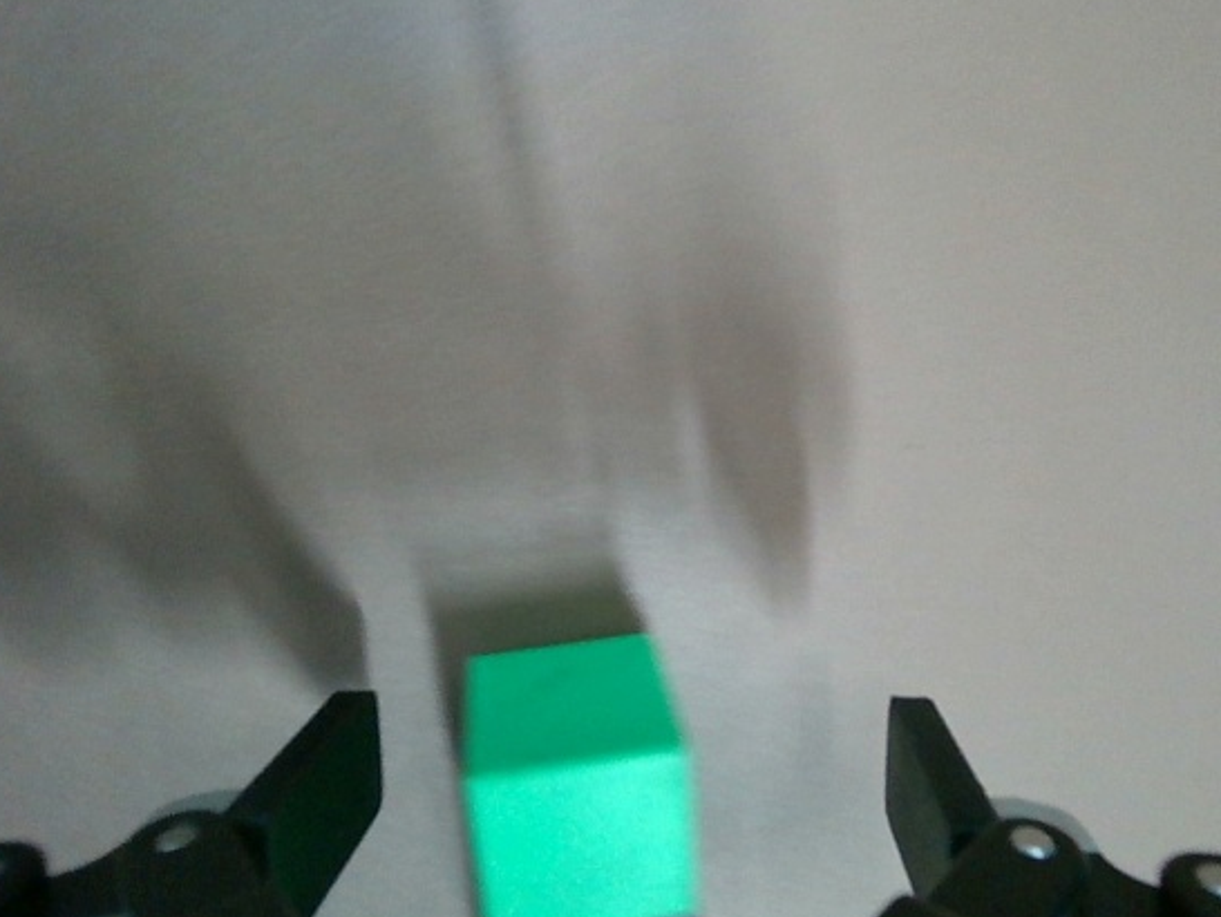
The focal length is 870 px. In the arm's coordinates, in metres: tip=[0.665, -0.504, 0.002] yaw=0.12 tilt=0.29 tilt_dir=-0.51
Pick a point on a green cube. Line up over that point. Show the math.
Green cube: at (578, 754)
Going straight down, the gripper lands at: (636, 751)
Error right in the image ≈ -0.013 m
Error up in the image ≈ 0.018 m
Image right, in the arm's axes = (cos(yaw), sin(yaw)) = (cos(0.12), sin(0.12)) = (0.993, 0.120)
Image up, in the arm's axes = (-sin(yaw), cos(yaw)) = (-0.120, 0.993)
Move = error right × image right + error up × image up = -0.013 × (0.993, 0.120) + 0.018 × (-0.120, 0.993) = (-0.015, 0.016) m
Goal = tip + move = (0.665, -0.504) + (-0.015, 0.016) = (0.650, -0.488) m
Distance to move = √((-0.015)² + 0.016²) = 0.022 m
Lined up to begin with (within 0.02 m)? 0.022 ≥ 0.02, so no
